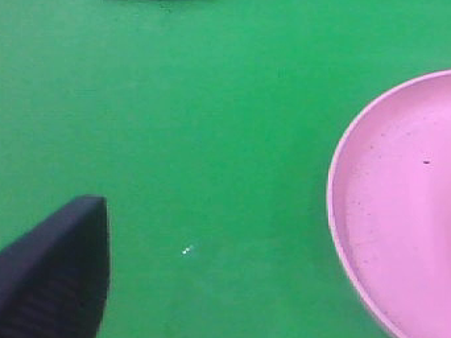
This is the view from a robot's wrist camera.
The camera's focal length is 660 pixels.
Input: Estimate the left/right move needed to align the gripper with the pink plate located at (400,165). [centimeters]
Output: right by 6.4 cm
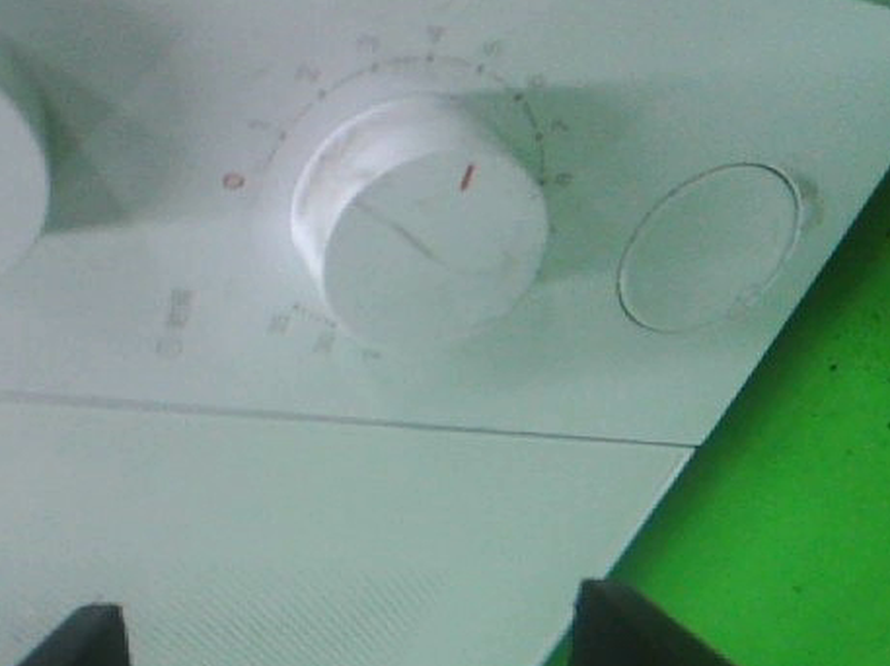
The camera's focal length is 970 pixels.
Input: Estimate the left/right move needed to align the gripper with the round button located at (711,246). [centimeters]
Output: right by 7.1 cm
